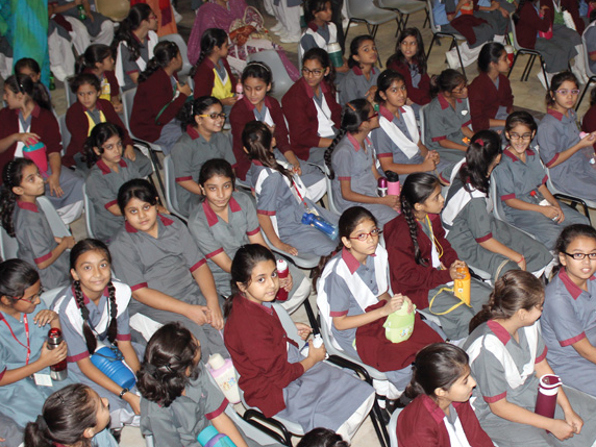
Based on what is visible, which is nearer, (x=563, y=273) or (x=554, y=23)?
(x=563, y=273)

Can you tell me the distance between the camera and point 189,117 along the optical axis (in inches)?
177

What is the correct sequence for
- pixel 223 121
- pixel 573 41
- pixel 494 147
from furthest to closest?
1. pixel 573 41
2. pixel 223 121
3. pixel 494 147

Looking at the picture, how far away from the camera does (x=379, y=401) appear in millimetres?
3383

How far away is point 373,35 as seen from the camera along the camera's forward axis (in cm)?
821

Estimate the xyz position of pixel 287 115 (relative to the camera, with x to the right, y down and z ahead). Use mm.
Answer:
(-78, -784, 4931)

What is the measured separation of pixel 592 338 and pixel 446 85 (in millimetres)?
2303

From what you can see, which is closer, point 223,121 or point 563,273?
point 563,273

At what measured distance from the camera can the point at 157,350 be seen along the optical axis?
251 cm

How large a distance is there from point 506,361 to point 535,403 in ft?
0.96

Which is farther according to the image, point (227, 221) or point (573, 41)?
point (573, 41)

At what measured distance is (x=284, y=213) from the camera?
408 centimetres

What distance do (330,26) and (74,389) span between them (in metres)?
4.57

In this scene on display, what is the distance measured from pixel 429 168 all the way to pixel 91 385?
264 centimetres

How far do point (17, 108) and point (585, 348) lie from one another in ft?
12.8

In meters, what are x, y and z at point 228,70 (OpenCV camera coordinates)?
(-0.56, -1.25, 5.56)

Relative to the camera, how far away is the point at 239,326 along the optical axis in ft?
9.36

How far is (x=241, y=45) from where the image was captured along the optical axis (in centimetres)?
613

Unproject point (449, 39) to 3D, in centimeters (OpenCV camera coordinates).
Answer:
(194, -236, 860)

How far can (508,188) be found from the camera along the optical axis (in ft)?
13.4

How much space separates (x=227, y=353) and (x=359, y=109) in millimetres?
1689

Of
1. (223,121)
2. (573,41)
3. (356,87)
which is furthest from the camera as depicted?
(573,41)

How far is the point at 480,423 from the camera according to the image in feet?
9.24
